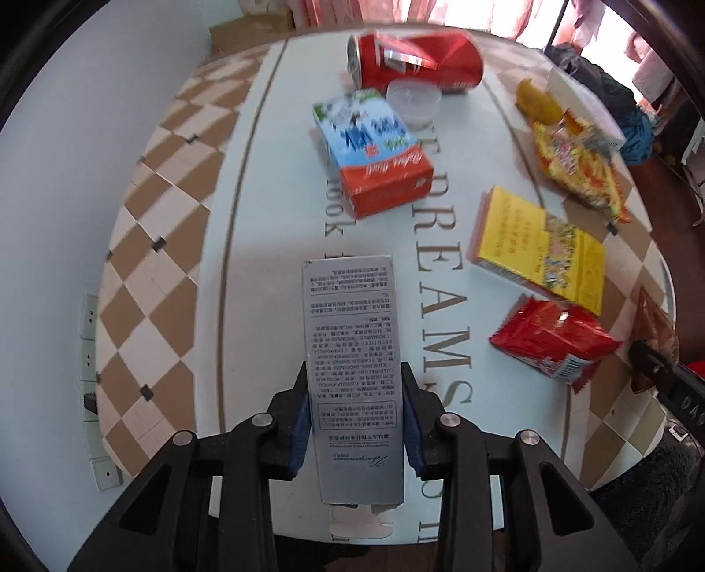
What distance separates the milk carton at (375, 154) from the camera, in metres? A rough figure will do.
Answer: 0.14
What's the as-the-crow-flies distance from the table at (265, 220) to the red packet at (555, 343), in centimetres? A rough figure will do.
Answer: 20
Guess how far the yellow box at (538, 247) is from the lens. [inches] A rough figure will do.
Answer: 6
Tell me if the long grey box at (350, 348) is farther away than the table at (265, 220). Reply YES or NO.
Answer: NO
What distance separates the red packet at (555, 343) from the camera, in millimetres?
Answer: 122
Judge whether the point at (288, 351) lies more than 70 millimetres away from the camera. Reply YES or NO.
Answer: YES
